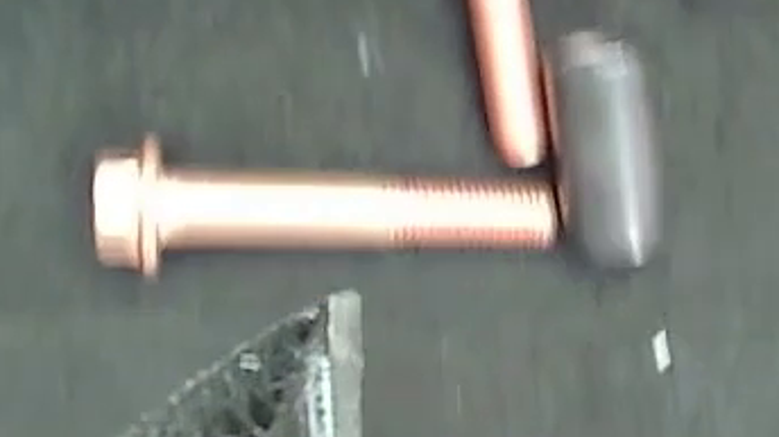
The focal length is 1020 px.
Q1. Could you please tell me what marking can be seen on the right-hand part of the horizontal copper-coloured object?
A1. It has fine, closely spaced ridges that look like screw threads.

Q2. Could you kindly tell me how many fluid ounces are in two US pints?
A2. 32 US fluid ounces

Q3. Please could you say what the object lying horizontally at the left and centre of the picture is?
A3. It is a copper-coloured flanged bolt.

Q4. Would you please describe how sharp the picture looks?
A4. The picture is rather blurry, with soft edges and little fine detail.

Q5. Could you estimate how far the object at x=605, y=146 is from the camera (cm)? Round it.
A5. 15

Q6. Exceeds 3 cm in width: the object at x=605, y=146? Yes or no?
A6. no

